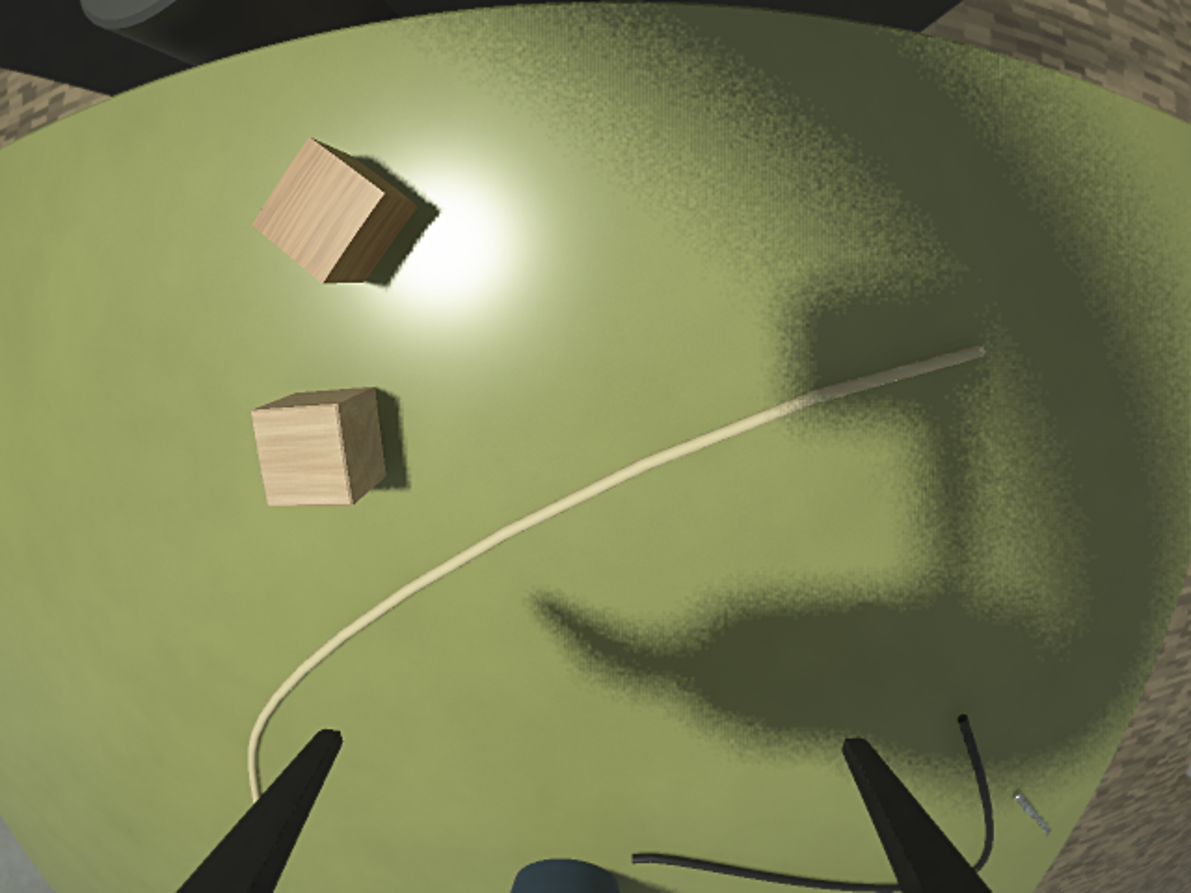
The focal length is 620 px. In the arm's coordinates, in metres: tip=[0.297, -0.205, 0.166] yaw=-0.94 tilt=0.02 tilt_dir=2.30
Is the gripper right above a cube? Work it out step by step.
Cube: pixel (319, 447)
Going straight down, the gripper lands at: (602, 550)
Gap right in the picture ≈ -0.083 m
Gap up in the picture ≈ 0.042 m
Picture right, in the arm's axes = (cos(yaw), sin(yaw)) = (cos(-0.94), sin(-0.94)) = (0.590, -0.808)
Picture up, in the arm's axes = (-sin(yaw), cos(yaw)) = (0.808, 0.590)
Move = gap right × picture right + gap up × picture up = -0.083 × (0.590, -0.808) + 0.042 × (0.808, 0.590) = (-0.015, 0.092) m
New position = tip + move = (0.297, -0.205) + (-0.015, 0.092) = (0.282, -0.113) m
Length of the move = √((-0.015)² + 0.092²) = 0.093 m
Lined up (within 0.02 m)? 0.093 ≥ 0.02, so no
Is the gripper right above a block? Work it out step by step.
Block: pixel (334, 214)
Going straight down, the gripper lands at: (602, 550)
Gap right in the picture ≈ -0.076 m
Gap up in the picture ≈ 0.108 m
Picture right, in the arm's axes = (cos(yaw), sin(yaw)) = (cos(-0.94), sin(-0.94)) = (0.590, -0.808)
Picture up, in the arm's axes = (-sin(yaw), cos(yaw)) = (0.808, 0.590)
Move = gap right × picture right + gap up × picture up = -0.076 × (0.590, -0.808) + 0.108 × (0.808, 0.590) = (0.042, 0.125) m
New position = tip + move = (0.297, -0.205) + (0.042, 0.125) = (0.339, -0.080) m
Length of the move = √(0.042² + 0.125²) = 0.132 m
Lined up (within 0.02 m)? 0.132 ≥ 0.02, so no
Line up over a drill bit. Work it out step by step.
Drill bit: pixel (1030, 810)
Going straight down, the gripper lands at: (602, 550)
Gap right in the picture ≈ 0.239 m
Gap up in the picture ≈ -0.163 m
Picture right, in the arm's axes = (cos(yaw), sin(yaw)) = (cos(-0.94), sin(-0.94)) = (0.590, -0.808)
Picture up, in the arm's axes = (-sin(yaw), cos(yaw)) = (0.808, 0.590)
Move = gap right × picture right + gap up × picture up = 0.239 × (0.590, -0.808) + (-0.163) × (0.808, 0.590) = (0.009, -0.289) m
New position = tip + move = (0.297, -0.205) + (0.009, -0.289) = (0.306, -0.494) m
Length of the move = √(0.009² + (-0.289)²) = 0.289 m
Lined up before the move (within 0.02 m)? 0.289 ≥ 0.02, so no
